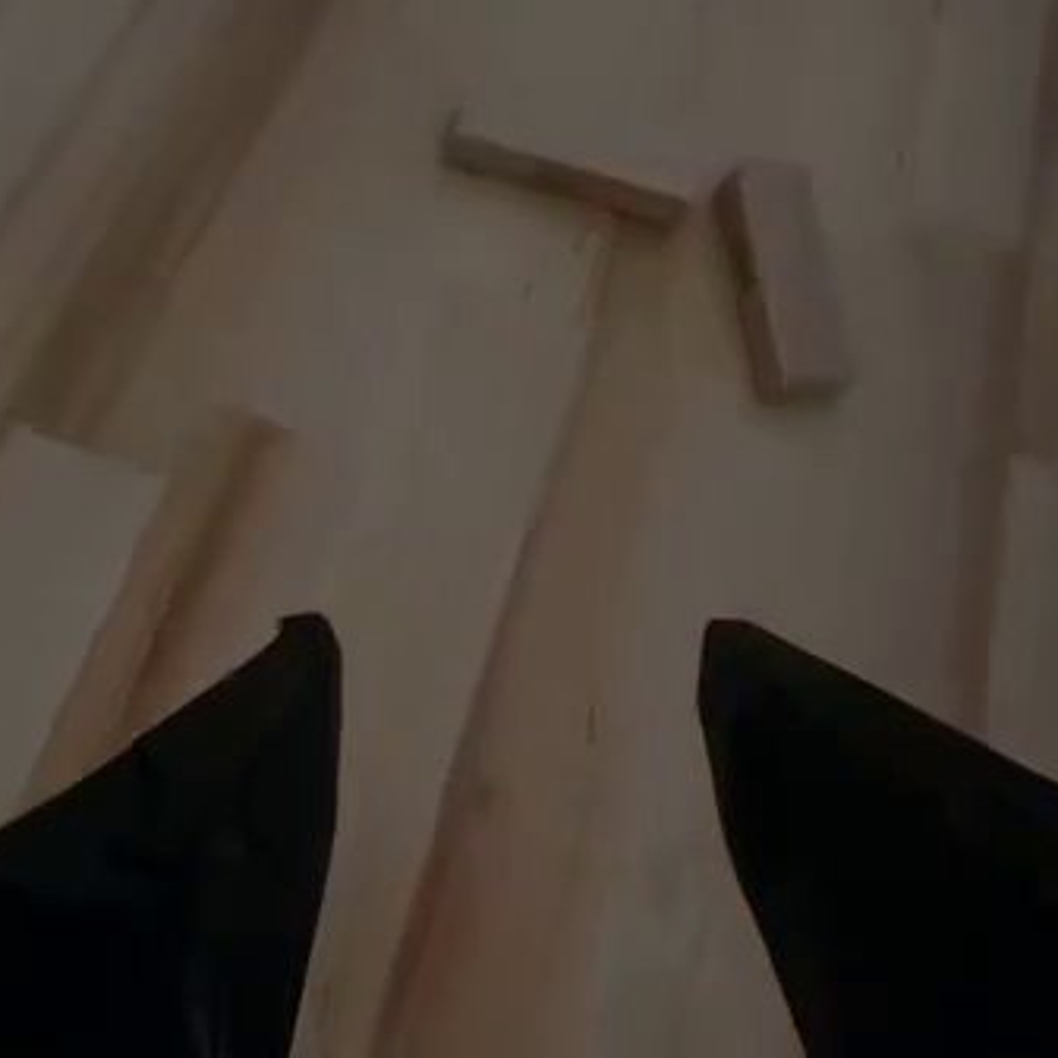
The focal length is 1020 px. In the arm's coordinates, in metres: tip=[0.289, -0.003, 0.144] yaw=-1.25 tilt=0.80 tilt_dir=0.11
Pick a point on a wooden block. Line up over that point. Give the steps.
Wooden block: at (766, 212)
Where the gripper would land: (360, 833)
Gap right in the image ≈ 0.116 m
Gap up in the image ≈ 0.183 m
Image right, in the arm's axes = (cos(yaw), sin(yaw)) = (cos(-1.25), sin(-1.25)) = (0.315, -0.949)
Image up, in the arm's axes = (-sin(yaw), cos(yaw)) = (0.949, 0.315)
Move = gap right × image right + gap up × image up = 0.116 × (0.315, -0.949) + 0.183 × (0.949, 0.315) = (0.210, -0.052) m
New position = tip + move = (0.289, -0.003) + (0.210, -0.052) = (0.499, -0.055) m
Distance to move = √(0.210² + (-0.052)²) = 0.216 m
Lined up before the move (within 0.02 m)? 0.216 ≥ 0.02, so no
